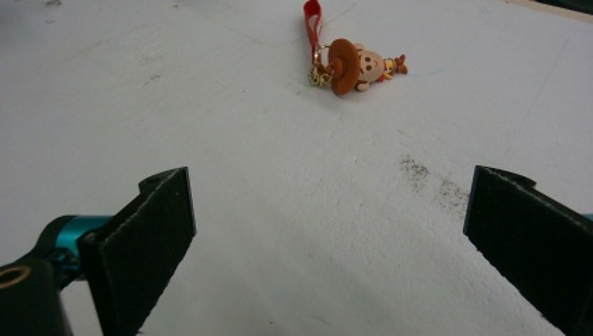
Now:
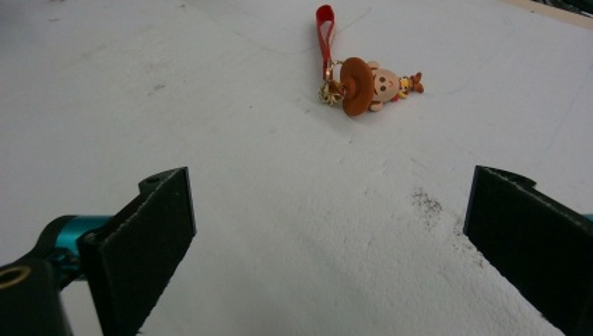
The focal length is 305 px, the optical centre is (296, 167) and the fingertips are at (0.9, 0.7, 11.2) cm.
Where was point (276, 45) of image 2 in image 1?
[266, 37]
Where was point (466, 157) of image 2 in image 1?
[450, 128]
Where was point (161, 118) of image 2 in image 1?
[158, 104]
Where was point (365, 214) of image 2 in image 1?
[356, 180]
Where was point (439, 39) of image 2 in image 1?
[421, 27]
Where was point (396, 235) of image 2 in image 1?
[386, 197]
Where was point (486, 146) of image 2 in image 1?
[467, 117]
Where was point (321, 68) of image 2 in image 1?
[310, 54]
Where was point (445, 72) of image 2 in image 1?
[427, 55]
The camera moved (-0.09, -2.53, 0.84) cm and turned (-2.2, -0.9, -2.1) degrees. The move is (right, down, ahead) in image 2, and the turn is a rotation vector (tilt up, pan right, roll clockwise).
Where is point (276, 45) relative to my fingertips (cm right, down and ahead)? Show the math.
Match in image 1: (266, 37)
Lens distortion: small
With the camera's turn undone = (266, 37) rotated by (2.2, 0.9, 2.1) degrees = (275, 22)
Disparity in y = 22 - 45 = -23 px
Pixels from centre = 22 - 167 = -145 px
Depth = (focal length * move down - pixels from centre * move ahead) / disparity = (305 * (-2.53) - (-145) * 0.84) / (-23) = (-771.65 - (-121.8)) / (-23) = -649.85 / (-23) = 28.3 cm
Right of the camera = (x - centre x) * depth / focal length = (276 - 296) * 28.3 / 305 = -1.9 cm
Down from the camera = (y - centre y) * depth / focal length = (45 - 167) * 28.3 / 305 = -11.3 cm
Offset = (right, down, depth) - fingertips = (-1.9, -11.3, 28.3) - (0.9, 0.7, 11.2) = (-2.8, -12.0, 17.1) cm
Would closing now pinch that exact spot? no
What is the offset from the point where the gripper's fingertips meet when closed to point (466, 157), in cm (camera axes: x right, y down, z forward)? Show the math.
Match in image 1: (450, 128)
Lens distortion: small
With the camera's turn undone = (450, 128) rotated by (2.2, 0.9, 2.1) degrees = (458, 122)
Disparity in y = 122 - 157 = -35 px
Pixels from centre = 122 - 167 = -45 px
Depth = (focal length * move down - pixels from centre * move ahead) / disparity = (305 * (-2.53) - (-45) * 0.84) / (-35) = (-771.65 - (-37.8)) / (-35) = -733.85 / (-35) = 21.0 cm
Right of the camera = (x - centre x) * depth / focal length = (466 - 296) * 21.0 / 305 = 11.7 cm
Down from the camera = (y - centre y) * depth / focal length = (157 - 167) * 21.0 / 305 = -0.7 cm
Offset = (right, down, depth) - fingertips = (11.7, -0.7, 21.0) - (0.9, 0.7, 11.2) = (10.8, -1.4, 9.8) cm
Would closing now pinch that exact spot? no
